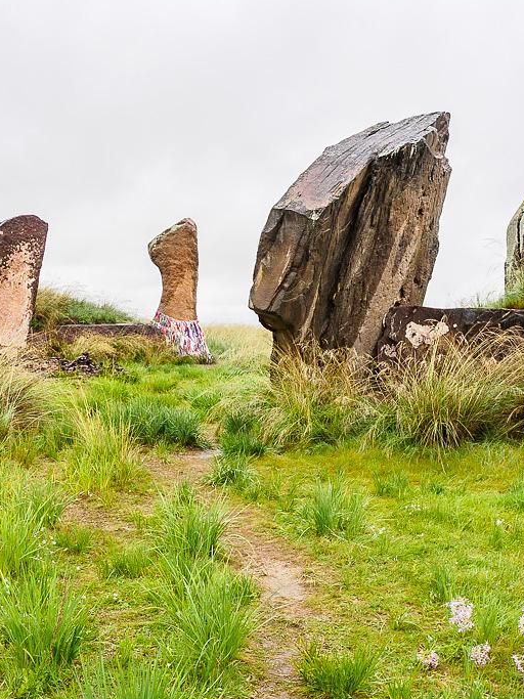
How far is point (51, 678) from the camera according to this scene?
2.41 meters

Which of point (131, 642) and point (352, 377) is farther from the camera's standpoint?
point (352, 377)

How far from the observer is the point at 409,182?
738 centimetres

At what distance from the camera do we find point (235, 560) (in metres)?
3.73

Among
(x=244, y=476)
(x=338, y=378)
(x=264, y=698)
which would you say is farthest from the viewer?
(x=338, y=378)

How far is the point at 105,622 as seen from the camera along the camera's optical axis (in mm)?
2922

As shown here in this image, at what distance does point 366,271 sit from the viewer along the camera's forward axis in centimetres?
737

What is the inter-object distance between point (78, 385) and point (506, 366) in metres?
4.58

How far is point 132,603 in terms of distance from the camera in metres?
3.12

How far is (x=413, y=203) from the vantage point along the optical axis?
294 inches

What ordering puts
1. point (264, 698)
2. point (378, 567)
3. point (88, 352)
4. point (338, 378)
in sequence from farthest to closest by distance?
point (88, 352), point (338, 378), point (378, 567), point (264, 698)

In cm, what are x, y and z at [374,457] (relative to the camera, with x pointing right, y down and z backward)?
(89, 87, -578)

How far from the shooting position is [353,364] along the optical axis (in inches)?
285

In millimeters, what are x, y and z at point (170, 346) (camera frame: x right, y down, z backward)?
(-1730, -47, -13689)

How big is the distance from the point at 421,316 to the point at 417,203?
4.08 feet

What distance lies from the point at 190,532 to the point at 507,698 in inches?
71.1

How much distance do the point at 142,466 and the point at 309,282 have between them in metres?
2.72

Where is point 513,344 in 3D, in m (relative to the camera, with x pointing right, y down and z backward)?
(2.23, -0.03, -6.59)

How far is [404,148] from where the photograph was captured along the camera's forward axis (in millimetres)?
7296

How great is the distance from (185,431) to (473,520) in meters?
2.90

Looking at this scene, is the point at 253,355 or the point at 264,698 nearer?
the point at 264,698

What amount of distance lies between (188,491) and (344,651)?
6.35 feet

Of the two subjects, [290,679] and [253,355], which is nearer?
[290,679]
